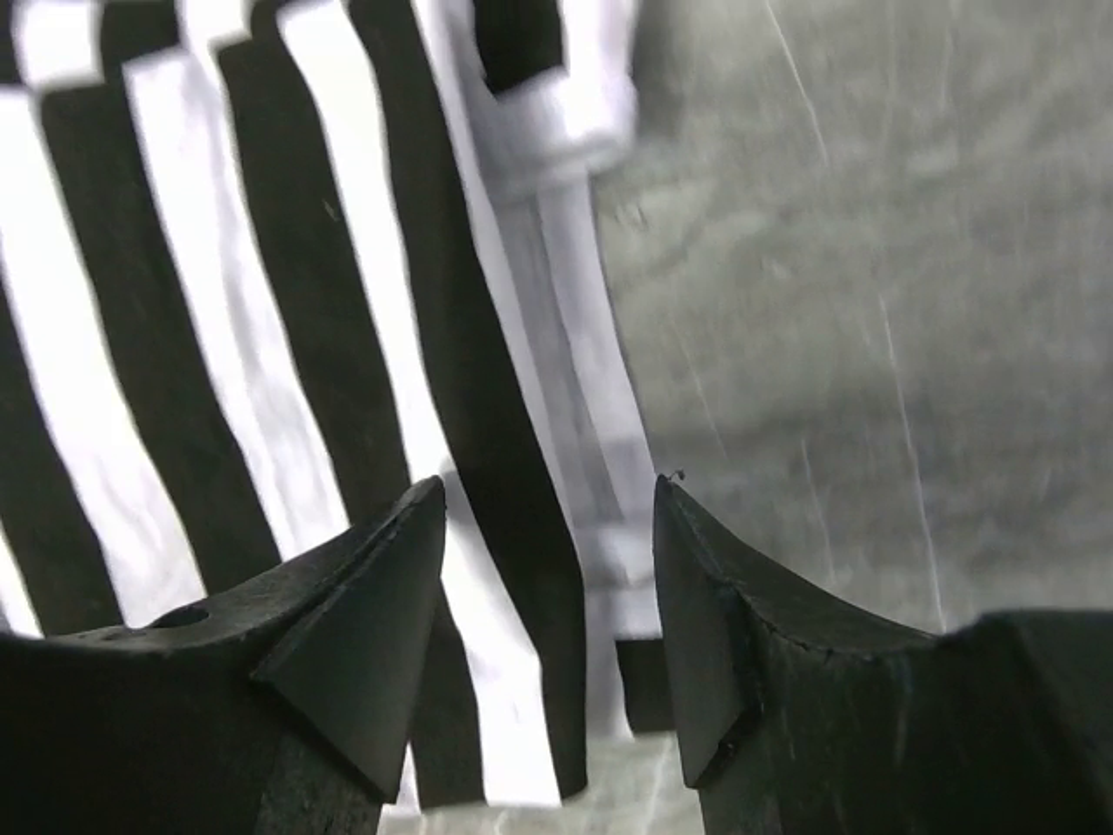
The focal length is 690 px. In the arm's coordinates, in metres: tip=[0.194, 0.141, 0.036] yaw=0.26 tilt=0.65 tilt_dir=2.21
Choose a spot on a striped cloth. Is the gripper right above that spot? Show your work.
Striped cloth: at (303, 287)
Going straight down, the gripper lands at: (567, 471)
Offset right in the picture ~ -0.060 m
Offset up in the picture ~ 0.043 m
Picture right, in the arm's axes = (cos(yaw), sin(yaw)) = (cos(0.26), sin(0.26)) = (0.966, 0.257)
Picture up, in the arm's axes = (-sin(yaw), cos(yaw)) = (-0.257, 0.966)
Move = offset right * picture right + offset up * picture up = -0.060 * (0.966, 0.257) + 0.043 * (-0.257, 0.966) = (-0.069, 0.026) m
Goal = tip + move = (0.194, 0.141) + (-0.069, 0.026) = (0.125, 0.167) m
Distance to move = sqrt((-0.069)**2 + 0.026**2) = 0.074 m
Lined up (within 0.02 m)? 0.074 >= 0.02, so no
